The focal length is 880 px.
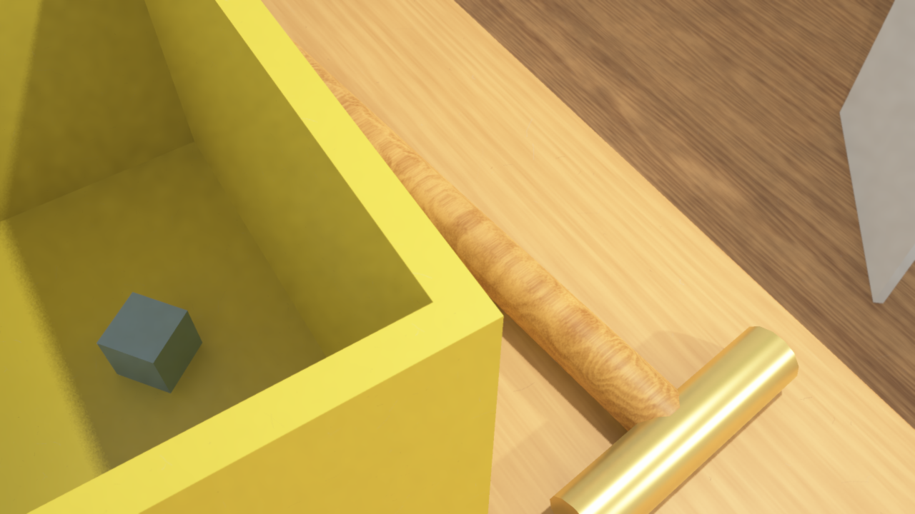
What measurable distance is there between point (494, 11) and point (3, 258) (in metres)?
1.387

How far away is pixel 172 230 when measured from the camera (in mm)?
405

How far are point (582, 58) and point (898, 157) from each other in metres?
0.574

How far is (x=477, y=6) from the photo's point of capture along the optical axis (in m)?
1.682

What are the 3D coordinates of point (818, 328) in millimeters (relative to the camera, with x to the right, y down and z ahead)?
(518, 103, 1262)

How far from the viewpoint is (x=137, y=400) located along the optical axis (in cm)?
35.5

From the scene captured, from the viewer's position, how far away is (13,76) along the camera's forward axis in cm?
36.1

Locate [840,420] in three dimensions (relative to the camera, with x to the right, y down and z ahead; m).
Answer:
(0.154, 0.066, 0.353)

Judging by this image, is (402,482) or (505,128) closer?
(402,482)

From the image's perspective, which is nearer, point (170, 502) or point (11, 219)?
point (170, 502)

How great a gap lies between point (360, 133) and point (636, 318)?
0.205 meters

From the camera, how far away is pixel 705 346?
37.3 cm

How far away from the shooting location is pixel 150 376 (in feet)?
1.146

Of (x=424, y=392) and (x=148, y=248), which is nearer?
(x=424, y=392)

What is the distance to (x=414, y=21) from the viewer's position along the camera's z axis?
49.6 cm

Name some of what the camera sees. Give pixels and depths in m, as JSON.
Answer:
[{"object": "cube", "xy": [150, 342], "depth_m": 0.342}]

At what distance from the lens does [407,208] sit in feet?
0.653

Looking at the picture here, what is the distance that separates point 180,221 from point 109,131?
52 millimetres
